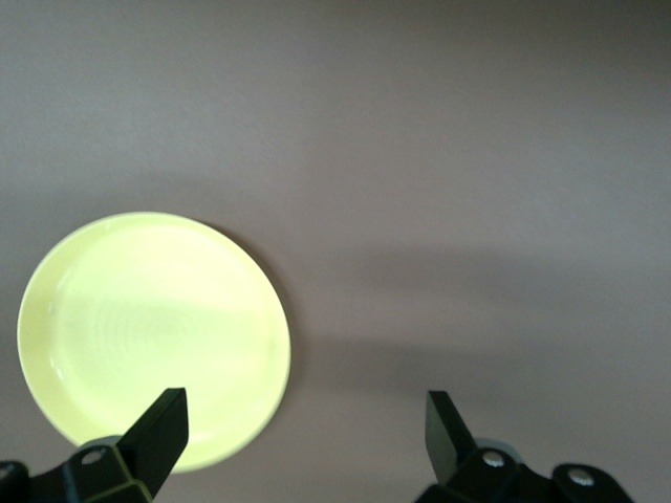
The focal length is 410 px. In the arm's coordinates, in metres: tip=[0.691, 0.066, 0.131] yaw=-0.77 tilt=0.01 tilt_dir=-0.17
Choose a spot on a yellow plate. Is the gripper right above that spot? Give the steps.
Yellow plate: at (145, 304)
Going straight down, the gripper lands at: (319, 316)
Offset right in the image ≈ -0.123 m
Offset up in the image ≈ 0.012 m
Image right, in the arm's axes = (cos(yaw), sin(yaw)) = (cos(-0.77), sin(-0.77)) = (0.718, -0.696)
Image up, in the arm's axes = (-sin(yaw), cos(yaw)) = (0.696, 0.718)
Move = offset right * image right + offset up * image up = -0.123 * (0.718, -0.696) + 0.012 * (0.696, 0.718) = (-0.080, 0.094) m
Target = tip + move = (0.691, 0.066) + (-0.080, 0.094) = (0.611, 0.160) m
Length of the move = sqrt((-0.080)^2 + 0.094^2) = 0.123 m
Lined up (within 0.02 m)? 0.123 >= 0.02, so no
